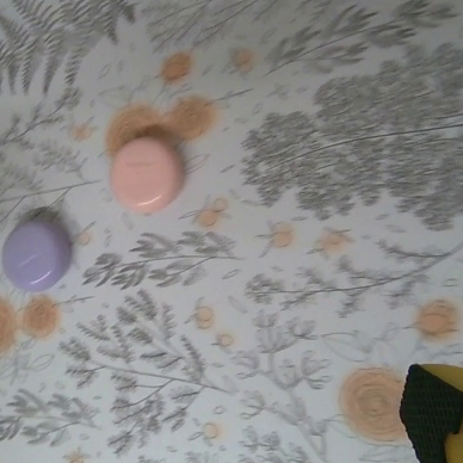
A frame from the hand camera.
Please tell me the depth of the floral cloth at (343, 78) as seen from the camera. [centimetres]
28.1
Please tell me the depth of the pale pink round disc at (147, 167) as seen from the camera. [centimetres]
29.4
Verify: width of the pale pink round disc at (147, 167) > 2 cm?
yes
